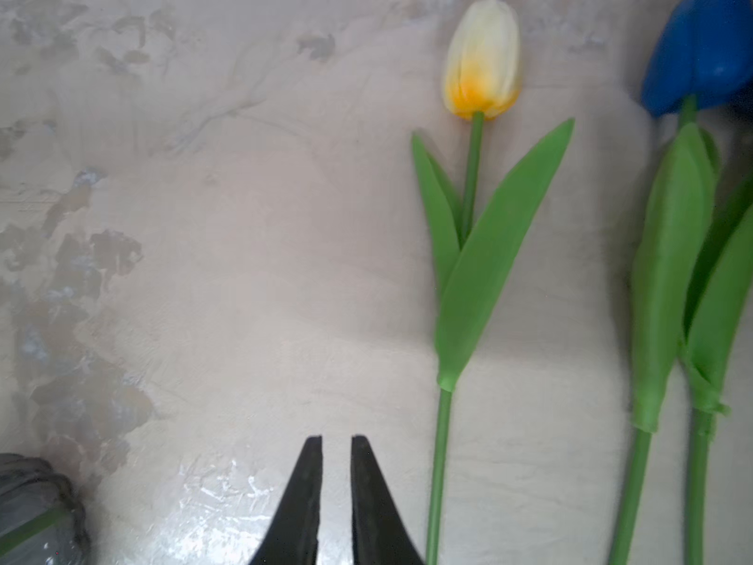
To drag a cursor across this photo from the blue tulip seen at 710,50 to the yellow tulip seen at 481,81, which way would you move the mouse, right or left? Left.
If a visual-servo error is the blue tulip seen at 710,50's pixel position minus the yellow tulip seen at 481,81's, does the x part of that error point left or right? Right.
